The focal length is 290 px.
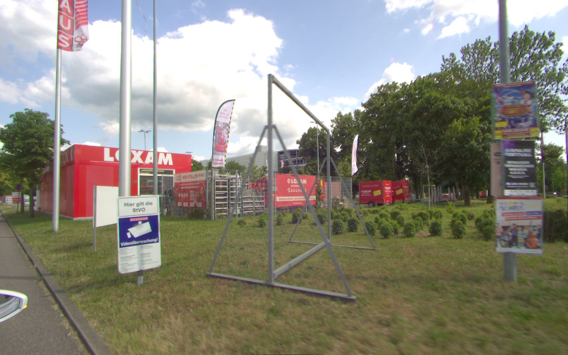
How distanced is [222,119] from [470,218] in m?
12.2

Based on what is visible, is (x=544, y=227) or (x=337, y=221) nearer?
(x=544, y=227)

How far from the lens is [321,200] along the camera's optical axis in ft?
64.3

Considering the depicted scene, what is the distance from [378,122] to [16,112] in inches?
2101

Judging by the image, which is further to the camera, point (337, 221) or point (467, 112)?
point (467, 112)

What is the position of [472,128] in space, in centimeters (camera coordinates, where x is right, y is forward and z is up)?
(1631, 2514, 454)

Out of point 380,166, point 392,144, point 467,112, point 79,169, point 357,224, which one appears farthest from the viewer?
point 380,166

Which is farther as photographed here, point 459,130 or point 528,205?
point 459,130

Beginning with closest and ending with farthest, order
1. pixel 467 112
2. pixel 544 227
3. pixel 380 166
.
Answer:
1. pixel 544 227
2. pixel 467 112
3. pixel 380 166

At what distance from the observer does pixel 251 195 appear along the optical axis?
14.7 metres

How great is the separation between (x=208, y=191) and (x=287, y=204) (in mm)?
4812

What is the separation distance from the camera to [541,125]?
4365 millimetres

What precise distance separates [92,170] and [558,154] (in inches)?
2086

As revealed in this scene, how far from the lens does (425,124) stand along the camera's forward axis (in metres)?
32.6

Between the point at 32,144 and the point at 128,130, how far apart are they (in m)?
16.4

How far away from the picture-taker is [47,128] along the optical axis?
58.2ft

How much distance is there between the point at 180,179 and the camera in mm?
15251

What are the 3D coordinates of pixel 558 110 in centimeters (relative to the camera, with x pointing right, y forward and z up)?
(2625, 2784, 664)

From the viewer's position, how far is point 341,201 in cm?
2078

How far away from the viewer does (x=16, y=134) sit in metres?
17.7

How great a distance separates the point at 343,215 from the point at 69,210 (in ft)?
45.9

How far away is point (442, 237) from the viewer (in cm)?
878

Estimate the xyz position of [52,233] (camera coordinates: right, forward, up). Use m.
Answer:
(-8.08, 10.11, -1.71)
